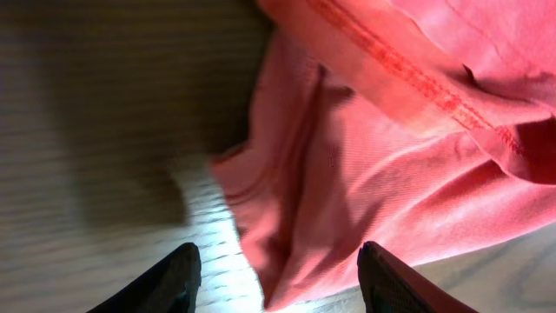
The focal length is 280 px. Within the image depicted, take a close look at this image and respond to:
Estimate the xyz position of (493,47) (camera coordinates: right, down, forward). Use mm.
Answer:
(89, -46, 117)

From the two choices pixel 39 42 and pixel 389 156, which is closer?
pixel 39 42

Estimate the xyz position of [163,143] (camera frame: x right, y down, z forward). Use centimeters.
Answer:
(-4.0, -0.4, 9.7)

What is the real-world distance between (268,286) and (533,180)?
0.451ft

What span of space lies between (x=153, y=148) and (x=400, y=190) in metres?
0.101

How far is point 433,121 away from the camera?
114 mm

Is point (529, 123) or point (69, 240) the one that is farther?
point (529, 123)

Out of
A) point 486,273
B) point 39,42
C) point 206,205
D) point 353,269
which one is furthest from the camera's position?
point 486,273

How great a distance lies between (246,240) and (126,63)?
0.253 feet

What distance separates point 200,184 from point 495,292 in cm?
19.5

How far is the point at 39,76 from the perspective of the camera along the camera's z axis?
8.2 centimetres

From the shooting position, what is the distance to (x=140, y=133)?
0.094 meters

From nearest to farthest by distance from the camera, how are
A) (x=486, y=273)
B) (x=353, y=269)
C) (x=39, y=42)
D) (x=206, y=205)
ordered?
(x=39, y=42), (x=206, y=205), (x=353, y=269), (x=486, y=273)

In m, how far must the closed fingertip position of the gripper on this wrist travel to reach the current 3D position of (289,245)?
0.026

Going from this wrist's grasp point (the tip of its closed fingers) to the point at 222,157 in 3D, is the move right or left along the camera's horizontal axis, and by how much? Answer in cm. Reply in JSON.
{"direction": "left", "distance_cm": 2.0}

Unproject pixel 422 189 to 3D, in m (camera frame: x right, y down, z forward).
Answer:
(0.064, 0.014, 0.125)

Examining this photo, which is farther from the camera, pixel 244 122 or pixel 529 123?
pixel 529 123

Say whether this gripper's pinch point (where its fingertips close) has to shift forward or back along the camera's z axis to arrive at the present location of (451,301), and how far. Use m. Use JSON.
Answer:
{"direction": "back", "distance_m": 0.037}

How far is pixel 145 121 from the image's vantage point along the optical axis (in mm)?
94

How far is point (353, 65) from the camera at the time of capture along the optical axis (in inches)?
4.01

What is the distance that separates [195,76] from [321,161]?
0.056 m

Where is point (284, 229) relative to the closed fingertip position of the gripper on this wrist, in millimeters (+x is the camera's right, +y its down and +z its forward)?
(3, -3, 23)

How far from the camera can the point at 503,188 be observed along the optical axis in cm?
13.9

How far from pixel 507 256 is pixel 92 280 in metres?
0.217

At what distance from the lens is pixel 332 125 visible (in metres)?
0.107

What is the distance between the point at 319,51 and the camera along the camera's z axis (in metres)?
0.099

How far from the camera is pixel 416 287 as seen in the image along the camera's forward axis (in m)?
0.063
